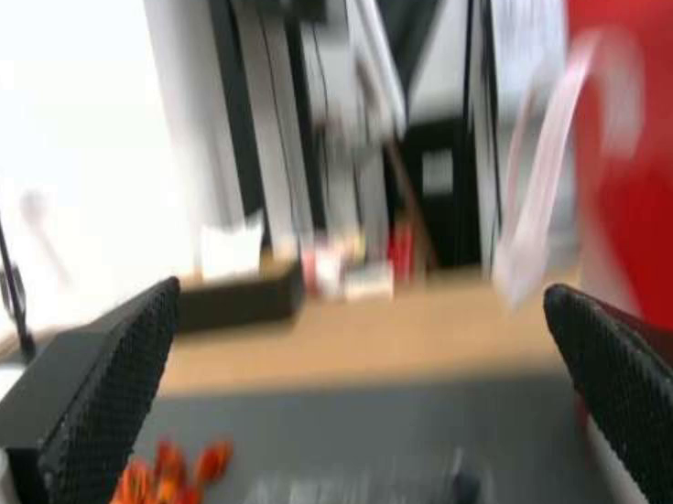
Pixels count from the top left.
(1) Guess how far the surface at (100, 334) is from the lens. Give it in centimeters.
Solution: 9.1
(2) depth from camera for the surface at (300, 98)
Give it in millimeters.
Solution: 1317
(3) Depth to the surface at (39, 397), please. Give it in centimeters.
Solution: 7.4
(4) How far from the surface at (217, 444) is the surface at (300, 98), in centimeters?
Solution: 100.1
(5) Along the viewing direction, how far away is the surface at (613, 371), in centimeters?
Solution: 9.4
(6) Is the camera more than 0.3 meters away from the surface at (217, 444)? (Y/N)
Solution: Y.
